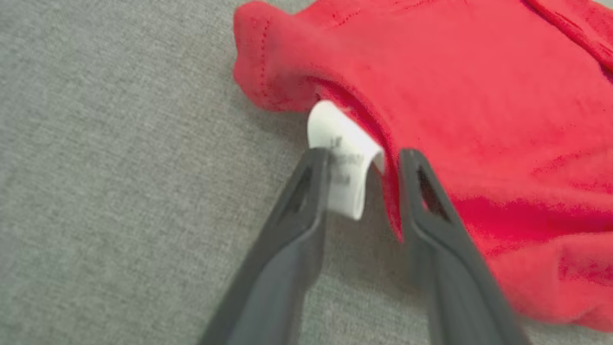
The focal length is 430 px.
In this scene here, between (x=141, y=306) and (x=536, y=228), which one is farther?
(x=536, y=228)

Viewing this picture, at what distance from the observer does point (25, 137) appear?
0.14m

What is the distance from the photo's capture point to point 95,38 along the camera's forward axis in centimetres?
16.5

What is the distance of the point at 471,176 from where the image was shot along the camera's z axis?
0.15 meters

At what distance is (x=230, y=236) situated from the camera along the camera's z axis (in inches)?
5.82

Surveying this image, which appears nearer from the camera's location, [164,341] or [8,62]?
[164,341]

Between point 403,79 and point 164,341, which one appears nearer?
point 164,341

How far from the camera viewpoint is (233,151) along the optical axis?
159mm

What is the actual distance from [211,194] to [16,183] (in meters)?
0.06

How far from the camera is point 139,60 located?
166 mm

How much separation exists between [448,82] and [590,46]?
118 mm

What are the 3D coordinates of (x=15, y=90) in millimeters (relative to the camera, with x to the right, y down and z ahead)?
(-100, -28, 150)

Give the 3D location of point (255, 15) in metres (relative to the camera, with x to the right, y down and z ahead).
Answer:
(-0.017, -0.055, 0.145)

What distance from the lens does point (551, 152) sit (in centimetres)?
18.8

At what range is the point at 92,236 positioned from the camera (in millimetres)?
139

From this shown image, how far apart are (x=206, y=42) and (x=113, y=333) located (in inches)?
4.39

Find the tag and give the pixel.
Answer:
[341,144]

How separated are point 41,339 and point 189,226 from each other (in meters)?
0.05
